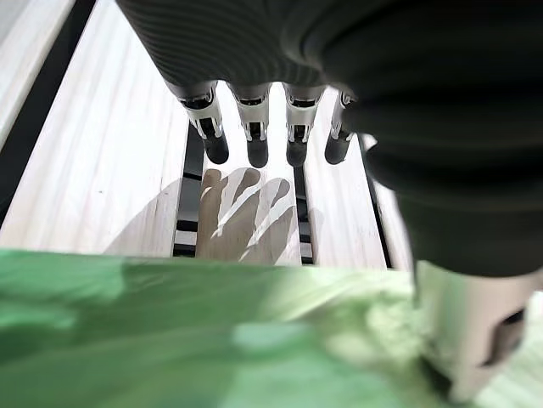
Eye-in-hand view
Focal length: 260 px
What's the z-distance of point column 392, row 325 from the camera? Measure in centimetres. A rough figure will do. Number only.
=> 12
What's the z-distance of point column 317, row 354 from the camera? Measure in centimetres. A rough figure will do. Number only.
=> 10
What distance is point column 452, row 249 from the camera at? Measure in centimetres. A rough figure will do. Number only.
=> 7
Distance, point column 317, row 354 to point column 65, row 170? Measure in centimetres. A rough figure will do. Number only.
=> 15
